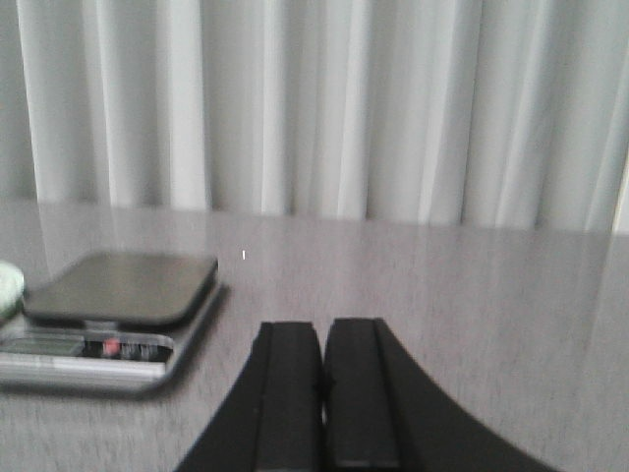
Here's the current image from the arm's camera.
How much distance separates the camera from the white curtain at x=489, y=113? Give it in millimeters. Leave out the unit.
764
